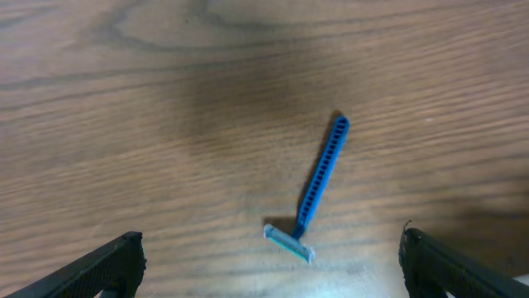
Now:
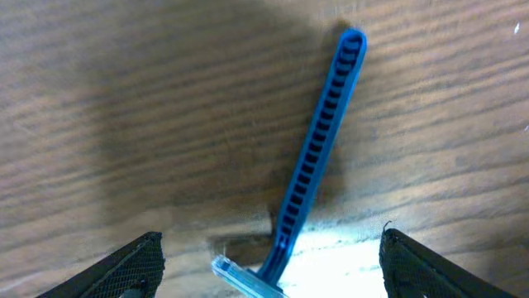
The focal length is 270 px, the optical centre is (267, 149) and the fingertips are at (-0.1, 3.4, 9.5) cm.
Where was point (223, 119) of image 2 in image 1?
[275, 155]
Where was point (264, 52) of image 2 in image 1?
[299, 123]
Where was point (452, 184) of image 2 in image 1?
[397, 199]
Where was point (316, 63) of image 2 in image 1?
[324, 131]
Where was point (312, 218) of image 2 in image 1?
[318, 210]
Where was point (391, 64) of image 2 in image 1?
[362, 133]
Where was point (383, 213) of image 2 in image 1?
[358, 212]
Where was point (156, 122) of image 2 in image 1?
[241, 154]
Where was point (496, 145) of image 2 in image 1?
[421, 180]
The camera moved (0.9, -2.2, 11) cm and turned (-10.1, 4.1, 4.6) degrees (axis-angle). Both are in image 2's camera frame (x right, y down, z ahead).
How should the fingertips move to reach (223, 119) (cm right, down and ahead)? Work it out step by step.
In image 1: (275, 155)
Lens distortion: small, but the parallax is too slight for a reliable depth
Estimated depth ≈ 11.5 cm
Right of the camera = (x − centre x) × depth ÷ focal length = (223 − 267) × 11.5 ÷ 270 = -1.9 cm
Down from the camera = (y − centre y) × depth ÷ focal length = (119 − 149) × 11.5 ÷ 270 = -1.3 cm
Offset = (right, down, depth) − fingertips = (-1.9, -1.3, 11.5) − (-0.1, 3.4, 9.5) = (-1.8, -4.7, 2.0) cm
If I closed now, would that point be between the fingertips? no
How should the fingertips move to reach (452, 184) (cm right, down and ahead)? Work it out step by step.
In image 1: (397, 199)
Lens distortion: small
Corrected for the turn = (397, 199) rotated by (10.1, -4.1, -4.6) degrees = (374, 141)
Parallax in x = 374 − 452 = -78 px
Pixels from centre = 374 − 267 = 107 px
Depth = (focal length × move right − pixels from centre × move ahead) ÷ parallax = (270 × 0.9 − 107 × 11) ÷ (-78) = (243 − 1177) ÷ (-78) = -934 ÷ (-78) = 12.0 cm
Right of the camera ≈ 8.4 cm
Down from the camera ≈ 1.6 cm
Offset = (right, down, depth) − fingertips = (8.4, 1.6, 12.0) − (-0.1, 3.4, 9.5) = (8.5, -1.8, 2.5) cm
If I closed now, would that point be between the fingertips? no
